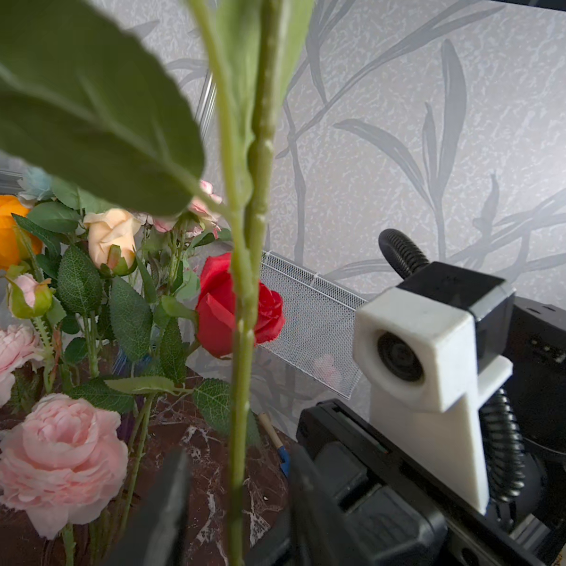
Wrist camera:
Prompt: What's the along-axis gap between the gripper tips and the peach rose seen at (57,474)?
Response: 58 mm forward.

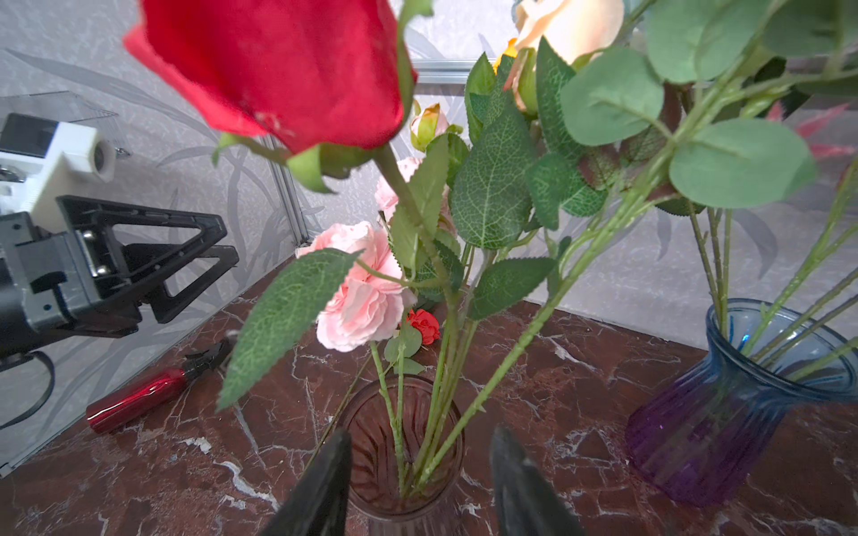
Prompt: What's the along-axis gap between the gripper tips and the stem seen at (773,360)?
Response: 151 mm forward.

